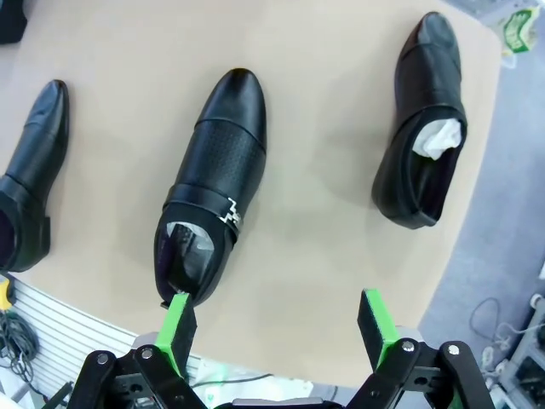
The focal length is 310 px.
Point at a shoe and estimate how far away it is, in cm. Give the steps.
Position in the image: (213, 187)
Opposite edges: (176, 176), (249, 205)
Size in pixels = sqrt((249 - 176)^2 + (205 - 176)^2) = 79 px
True size ≈ 8.3 cm
Distance = focal length * true size / size in pixels = 310 * 8.3 / 79 = 32.6 cm
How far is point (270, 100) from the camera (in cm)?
34.9
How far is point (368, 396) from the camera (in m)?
0.07
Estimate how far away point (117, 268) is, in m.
0.40
